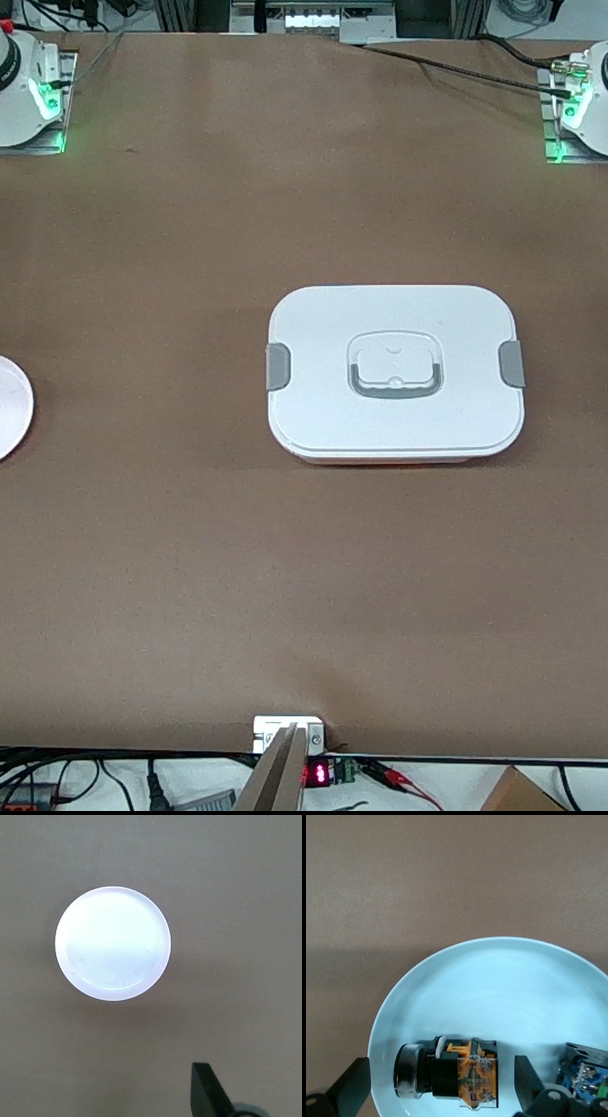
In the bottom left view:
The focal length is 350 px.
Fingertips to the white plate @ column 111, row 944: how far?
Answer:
Around 15.8 in, I'd say.
